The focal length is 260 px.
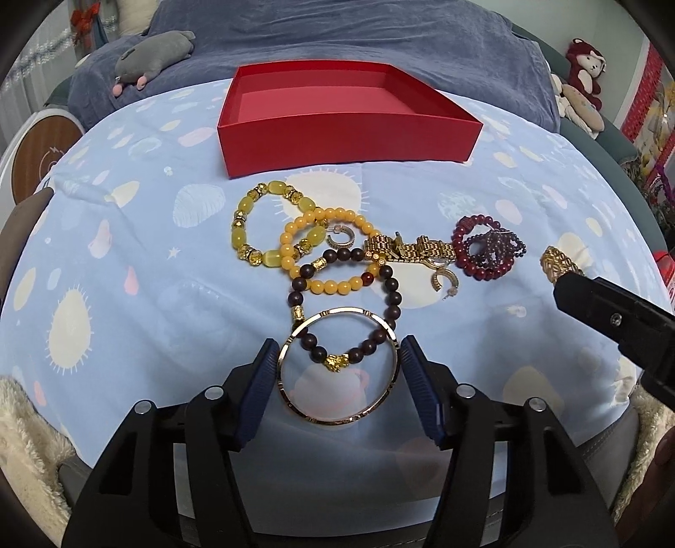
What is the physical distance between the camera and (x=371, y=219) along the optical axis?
17.6cm

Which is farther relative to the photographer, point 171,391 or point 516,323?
point 516,323

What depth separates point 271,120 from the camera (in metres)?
0.161

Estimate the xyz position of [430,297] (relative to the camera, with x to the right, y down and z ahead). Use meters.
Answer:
(0.055, 0.014, 0.147)

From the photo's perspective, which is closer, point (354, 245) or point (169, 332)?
point (169, 332)

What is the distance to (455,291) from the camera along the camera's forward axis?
0.149m

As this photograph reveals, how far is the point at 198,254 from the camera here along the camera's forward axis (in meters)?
0.149

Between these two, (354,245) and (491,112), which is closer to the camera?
(354,245)

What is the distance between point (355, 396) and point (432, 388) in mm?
48

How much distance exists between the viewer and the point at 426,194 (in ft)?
0.647

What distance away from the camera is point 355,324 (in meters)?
0.134

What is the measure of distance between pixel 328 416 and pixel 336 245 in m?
0.099

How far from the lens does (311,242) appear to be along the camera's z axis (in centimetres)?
15.9

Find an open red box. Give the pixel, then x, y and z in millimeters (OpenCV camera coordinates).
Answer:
[350, 127], at (9, -112, 176)

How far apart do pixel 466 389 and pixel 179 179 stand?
0.825 feet

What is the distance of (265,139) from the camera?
0.173 m

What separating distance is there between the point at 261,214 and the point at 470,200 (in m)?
0.174

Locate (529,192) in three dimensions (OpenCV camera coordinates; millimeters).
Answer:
(220, -94, 228)

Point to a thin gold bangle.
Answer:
(337, 366)
